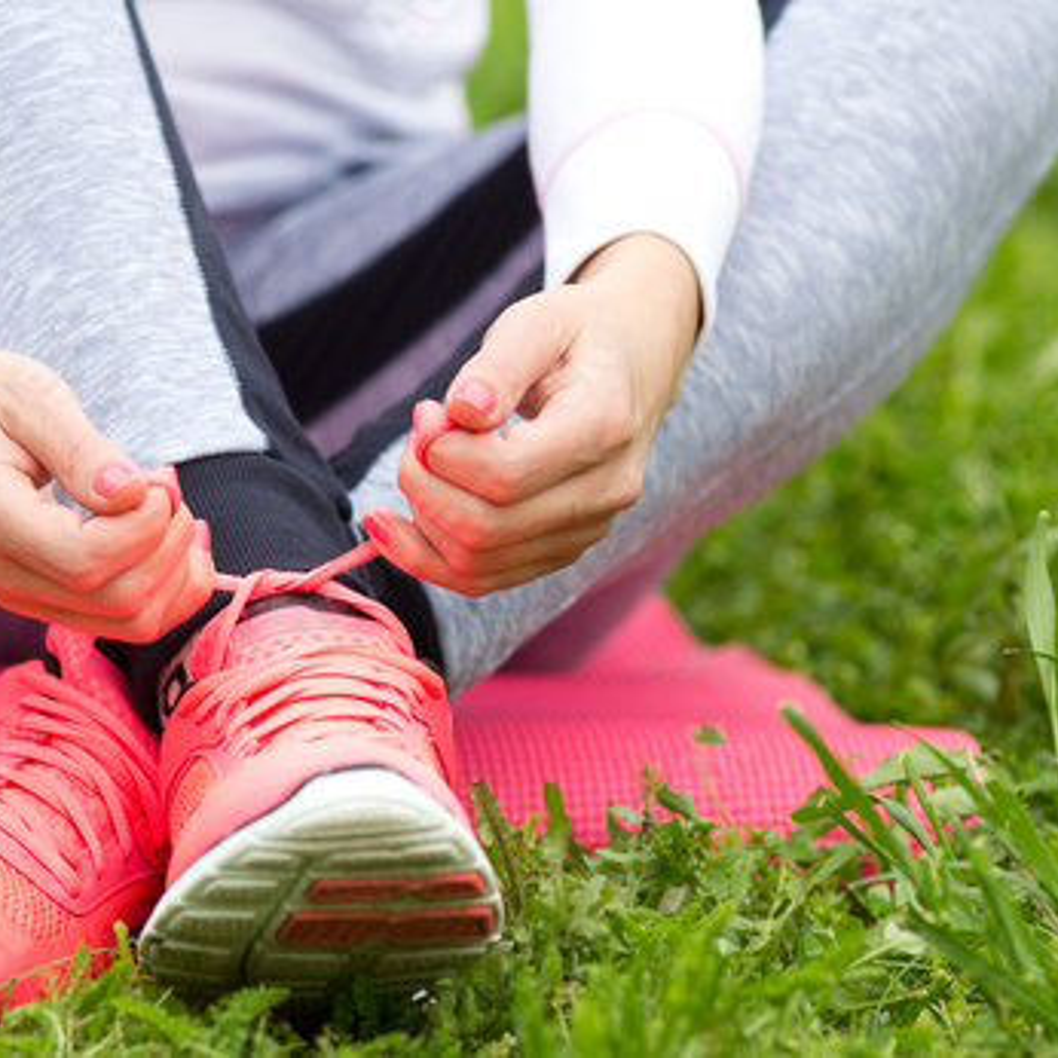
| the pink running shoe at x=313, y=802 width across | 7.9 centimeters |
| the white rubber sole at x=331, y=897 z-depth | 72.9 centimeters |
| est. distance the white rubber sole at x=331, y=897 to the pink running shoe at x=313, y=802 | 2.9 centimeters |
